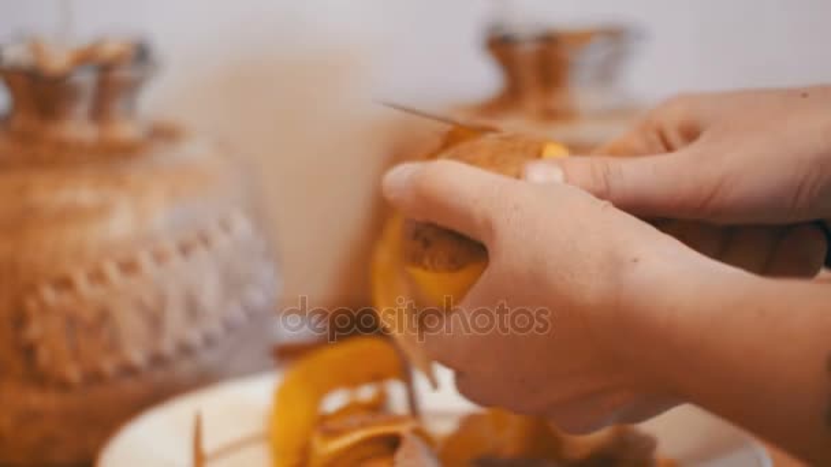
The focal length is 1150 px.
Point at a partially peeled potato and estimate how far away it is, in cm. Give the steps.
Location: (436, 247)
Edges: (387, 329), (505, 133)
Span in pixels = sqrt((505 - 387)^2 + (329 - 133)^2) = 229 px
Real span ≈ 8.5 cm
Distance = focal length * real span / span in pixels = 1150 * 8.5 / 229 = 42.7 cm
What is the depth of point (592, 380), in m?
0.383
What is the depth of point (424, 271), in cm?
41.9
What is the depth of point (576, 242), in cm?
36.6
